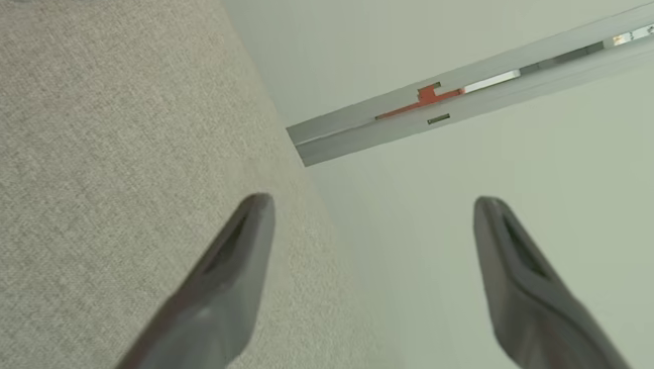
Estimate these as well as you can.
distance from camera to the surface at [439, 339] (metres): 0.95
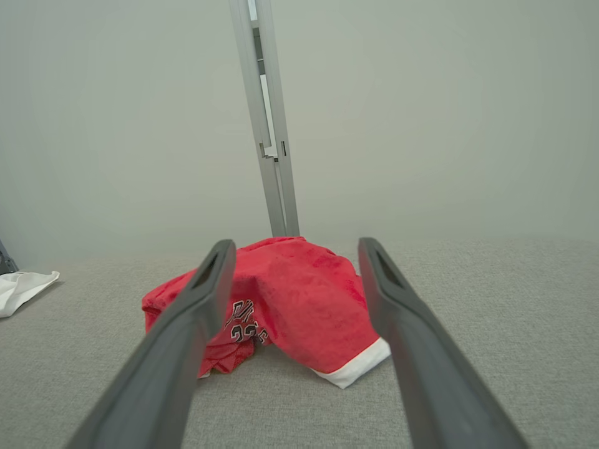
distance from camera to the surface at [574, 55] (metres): 0.58
